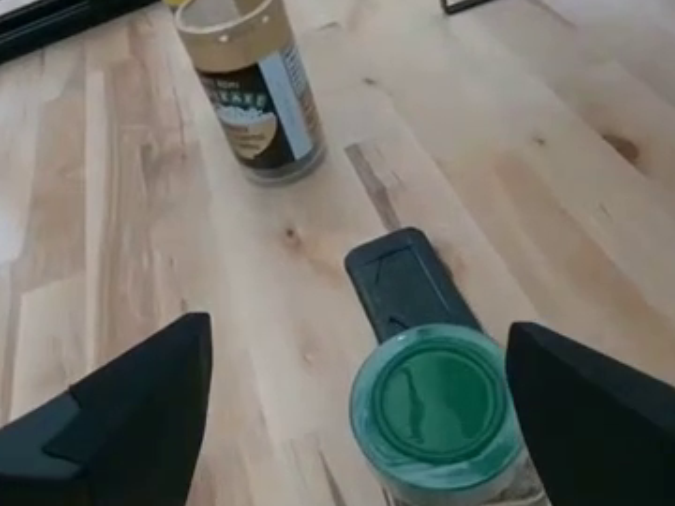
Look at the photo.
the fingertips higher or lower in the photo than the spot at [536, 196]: Lower.
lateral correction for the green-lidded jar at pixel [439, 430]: Right.
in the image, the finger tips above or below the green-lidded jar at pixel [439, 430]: Above.
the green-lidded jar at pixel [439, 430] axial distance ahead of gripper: 25 mm.
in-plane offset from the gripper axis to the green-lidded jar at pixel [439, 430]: Right by 21 mm, then down by 38 mm.
